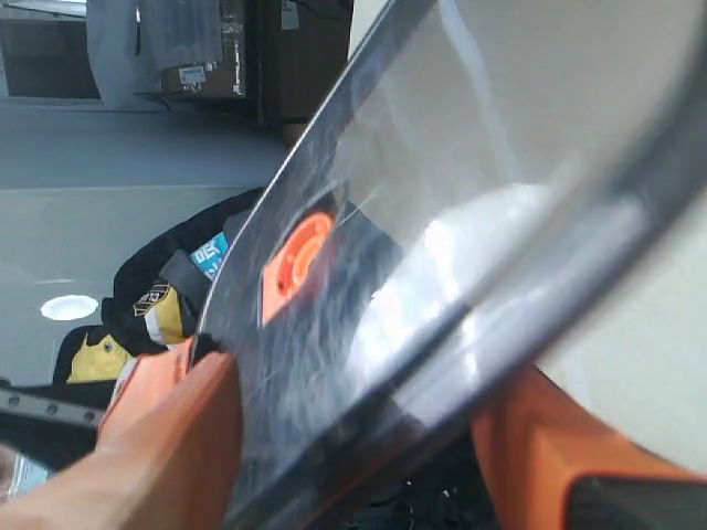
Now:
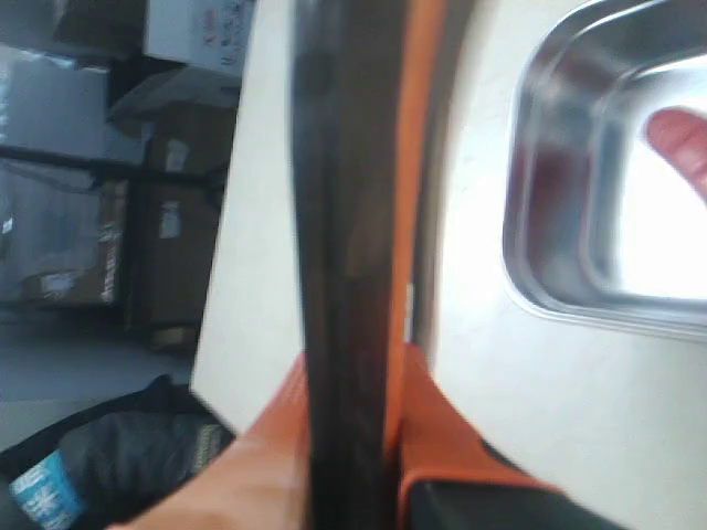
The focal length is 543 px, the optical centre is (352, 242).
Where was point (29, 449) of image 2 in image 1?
[193, 229]
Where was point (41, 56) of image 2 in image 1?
out of view
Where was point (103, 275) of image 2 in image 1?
[233, 68]
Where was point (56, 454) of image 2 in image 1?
[220, 236]
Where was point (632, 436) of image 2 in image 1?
out of view
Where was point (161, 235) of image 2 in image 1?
[283, 27]
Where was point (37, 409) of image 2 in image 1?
[193, 194]
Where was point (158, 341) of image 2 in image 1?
[288, 134]
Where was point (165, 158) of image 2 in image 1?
out of view
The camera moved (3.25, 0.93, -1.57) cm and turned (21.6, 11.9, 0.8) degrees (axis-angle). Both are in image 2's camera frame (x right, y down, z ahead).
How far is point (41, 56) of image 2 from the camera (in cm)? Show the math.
In image 1: out of view, so can't triangulate
Depth: about 191.4 cm
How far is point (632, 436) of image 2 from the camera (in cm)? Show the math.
In image 1: out of view, so can't triangulate
Depth: about 28.6 cm
